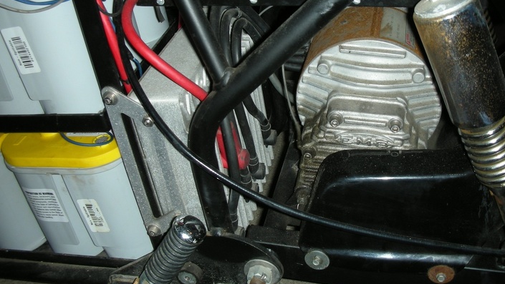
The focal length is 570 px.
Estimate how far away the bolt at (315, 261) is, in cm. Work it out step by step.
Edges: (304, 259), (329, 259)
Physical size ~ 3.1 cm
Apparent size = 329 - 304 = 25 px
Depth = focal length * physical size / apparent size = 570 * 3.1 / 25 = 70.7 cm
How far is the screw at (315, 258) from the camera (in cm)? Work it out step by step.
Edges: (304, 259), (329, 259)
Physical size ~ 3.1 cm
Apparent size = 329 - 304 = 25 px
Depth = focal length * physical size / apparent size = 570 * 3.1 / 25 = 70.7 cm
